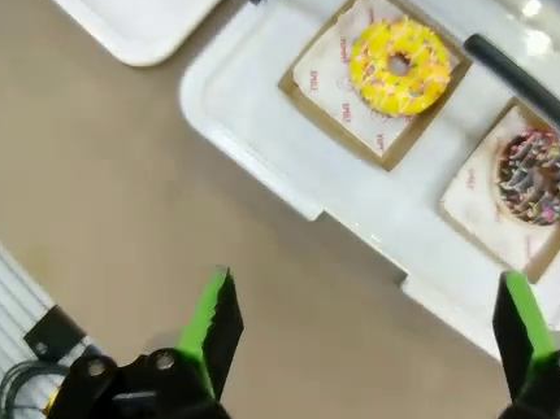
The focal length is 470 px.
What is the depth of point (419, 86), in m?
0.420
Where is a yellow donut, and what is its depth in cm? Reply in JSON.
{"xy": [394, 94], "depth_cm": 41.9}
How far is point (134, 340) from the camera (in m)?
0.408
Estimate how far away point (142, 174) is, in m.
0.430
